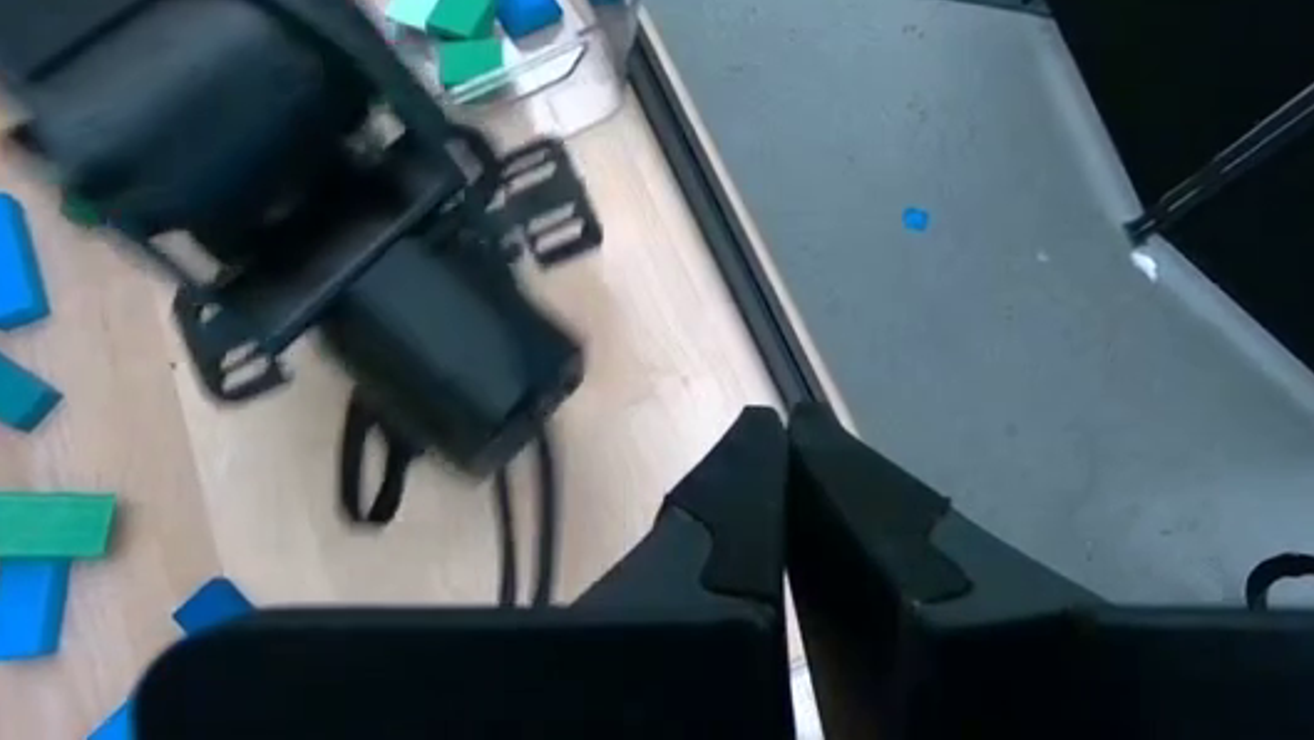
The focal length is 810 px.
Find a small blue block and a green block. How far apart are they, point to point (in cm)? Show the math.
Small blue block: pixel (33, 579), depth ≈ 38.0 cm
Green block: pixel (11, 525), depth ≈ 37.1 cm
Offset in the image plane ≈ 2.9 cm
Depth offset = 38.0 − 37.1 = 0.9 cm
Straight-line distance = √(offset in the image plane² + depth offset²) = √(2.9² + 0.9²) = 3.0 cm
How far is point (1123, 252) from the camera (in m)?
1.469
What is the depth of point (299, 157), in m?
0.197
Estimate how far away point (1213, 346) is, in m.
1.424
